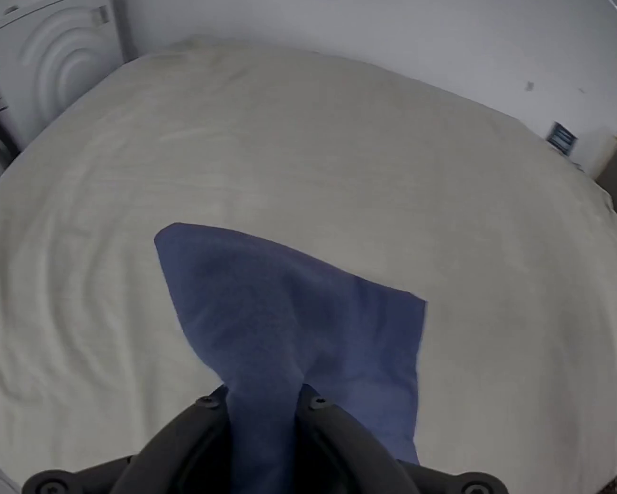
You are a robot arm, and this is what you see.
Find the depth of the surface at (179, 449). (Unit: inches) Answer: approximately 2.1 in
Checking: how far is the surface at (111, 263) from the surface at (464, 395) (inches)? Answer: approximately 15.5 in
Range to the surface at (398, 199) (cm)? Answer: approximately 35.0 cm
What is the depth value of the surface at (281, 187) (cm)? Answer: approximately 32.6 cm
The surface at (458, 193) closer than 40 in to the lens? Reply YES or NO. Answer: YES
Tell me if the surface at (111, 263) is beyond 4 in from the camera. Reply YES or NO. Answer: YES
